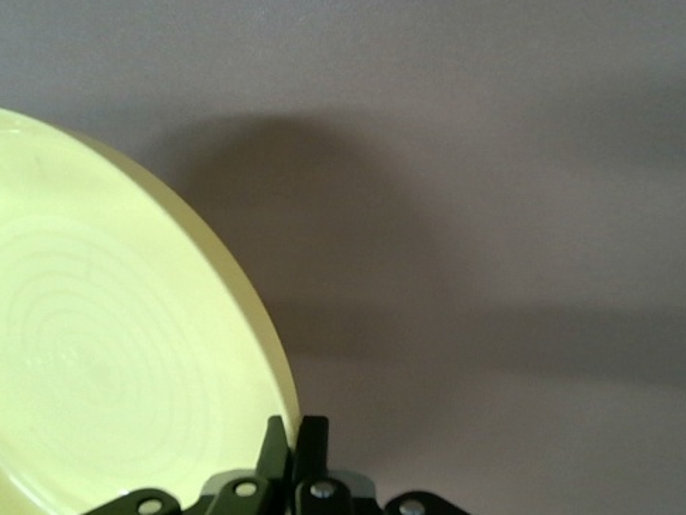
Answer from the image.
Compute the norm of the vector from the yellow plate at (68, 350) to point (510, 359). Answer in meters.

approx. 0.176 meters

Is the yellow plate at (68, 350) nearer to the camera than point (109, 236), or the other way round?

point (109, 236)

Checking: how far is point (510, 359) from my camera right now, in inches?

approx. 9.5 inches

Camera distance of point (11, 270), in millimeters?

approx. 175 millimeters

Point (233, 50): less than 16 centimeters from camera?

no

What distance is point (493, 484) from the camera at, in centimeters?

approx. 26.3 centimeters

